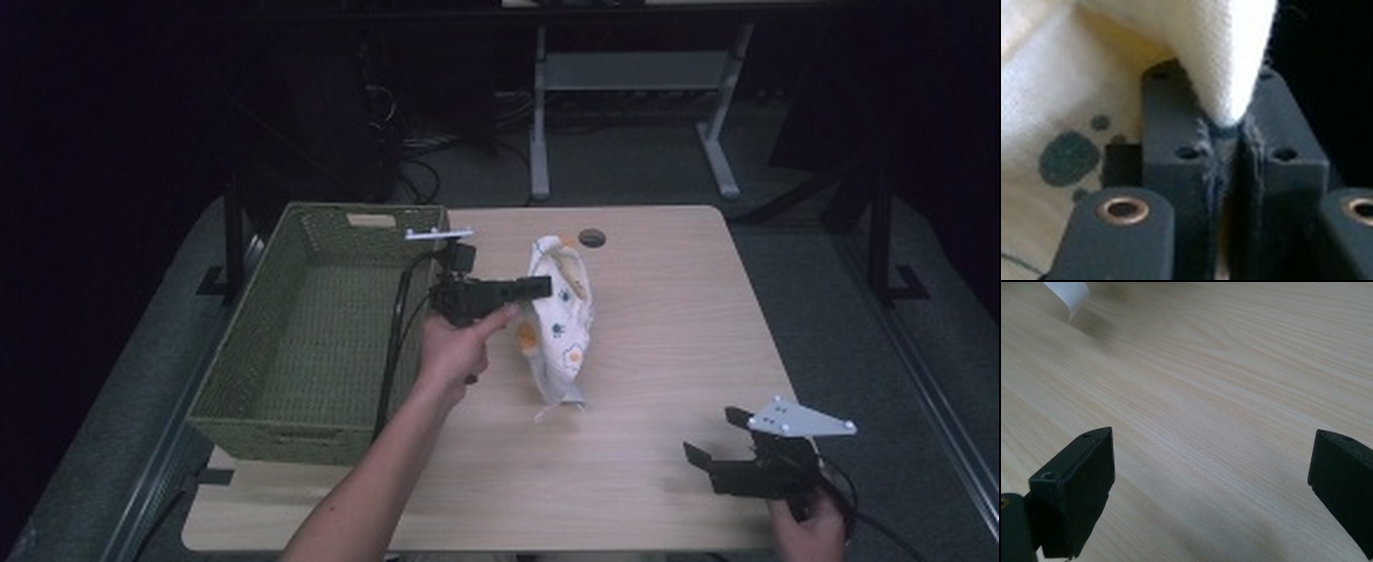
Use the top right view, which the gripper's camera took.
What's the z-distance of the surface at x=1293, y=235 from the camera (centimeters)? 8 centimetres
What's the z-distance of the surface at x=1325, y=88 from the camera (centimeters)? 126 centimetres
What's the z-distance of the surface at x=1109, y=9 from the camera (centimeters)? 12 centimetres
